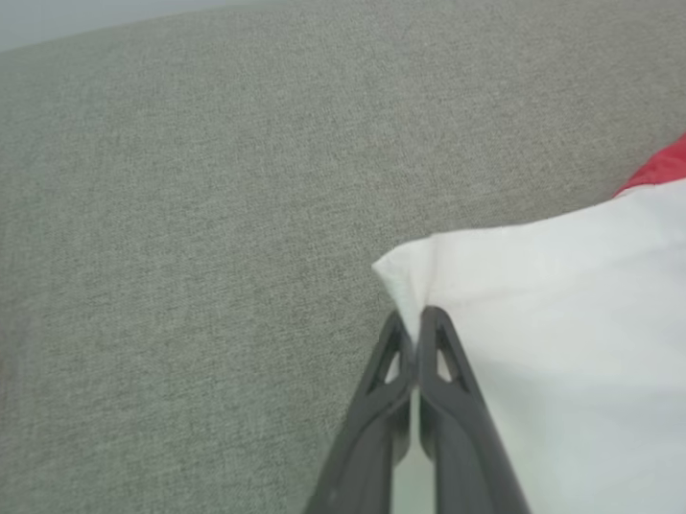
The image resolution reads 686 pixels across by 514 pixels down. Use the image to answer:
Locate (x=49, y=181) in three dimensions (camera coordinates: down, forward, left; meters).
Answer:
(-0.032, 0.216, 0.123)

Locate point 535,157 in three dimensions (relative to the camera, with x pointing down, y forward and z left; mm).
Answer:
(-40, 183, -78)

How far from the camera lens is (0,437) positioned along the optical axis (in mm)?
156

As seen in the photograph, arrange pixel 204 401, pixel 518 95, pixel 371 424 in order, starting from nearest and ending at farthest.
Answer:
pixel 371 424 → pixel 204 401 → pixel 518 95

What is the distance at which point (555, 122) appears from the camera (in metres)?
0.193

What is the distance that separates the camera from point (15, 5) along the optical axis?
46.7 centimetres

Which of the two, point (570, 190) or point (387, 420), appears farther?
point (570, 190)

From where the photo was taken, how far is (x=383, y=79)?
0.225 m

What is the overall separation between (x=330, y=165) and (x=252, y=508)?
12.6cm

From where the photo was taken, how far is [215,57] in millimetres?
259

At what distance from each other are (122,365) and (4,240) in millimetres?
84

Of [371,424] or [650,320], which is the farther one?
[650,320]

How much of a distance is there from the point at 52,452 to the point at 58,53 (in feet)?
0.792

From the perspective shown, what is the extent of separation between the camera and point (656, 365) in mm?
112

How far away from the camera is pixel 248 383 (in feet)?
0.495

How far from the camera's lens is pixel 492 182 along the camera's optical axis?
17.9 cm

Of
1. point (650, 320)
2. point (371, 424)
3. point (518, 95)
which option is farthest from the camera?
point (518, 95)

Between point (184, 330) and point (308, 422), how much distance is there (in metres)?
0.054

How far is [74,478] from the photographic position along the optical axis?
14.5 cm

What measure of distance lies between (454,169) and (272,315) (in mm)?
90

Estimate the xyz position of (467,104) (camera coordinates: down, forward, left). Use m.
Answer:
(-0.068, 0.206, -0.055)

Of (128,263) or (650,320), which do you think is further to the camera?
(128,263)

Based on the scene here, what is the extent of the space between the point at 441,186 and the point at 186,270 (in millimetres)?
99
